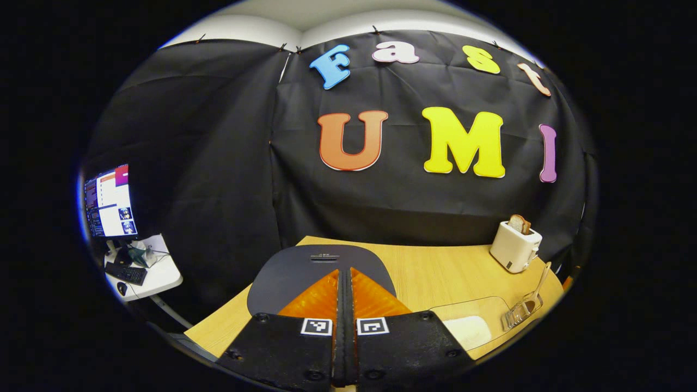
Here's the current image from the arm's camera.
Q: Taking the rice cooker seen at (305, 269) as the reference, how far behind it is the wooden bench seen at (435, 272) in depth? No need to be exact.
A: 0.21 m
Q: Taking point (307, 299) as the reference, how far behind it is point (417, 209) in depth? No need to be exact.
A: 0.52 m
Q: Taking point (408, 118) as the reference, how far behind it is point (251, 239) in depth? No need to be exact.
A: 0.17 m
Q: Can you tell if point (276, 170) is more than 1 m away from the camera?
A: No
Q: Depth to point (301, 227), please. No need to be exact.
A: 0.83 m
